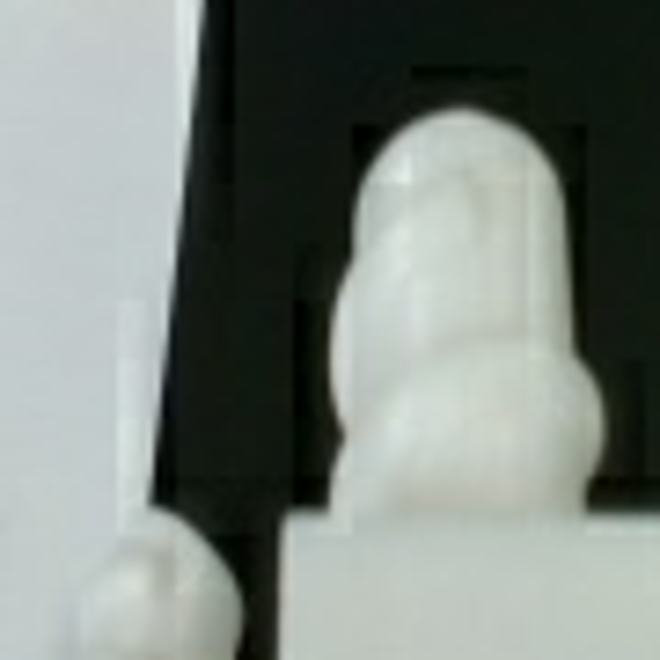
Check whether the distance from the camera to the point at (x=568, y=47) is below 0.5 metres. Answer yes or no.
Yes
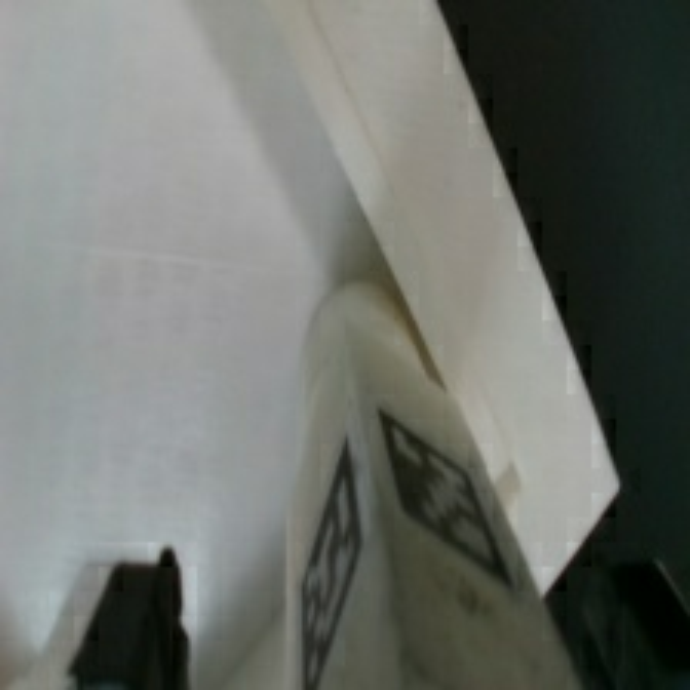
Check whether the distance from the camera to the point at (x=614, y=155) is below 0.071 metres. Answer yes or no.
No
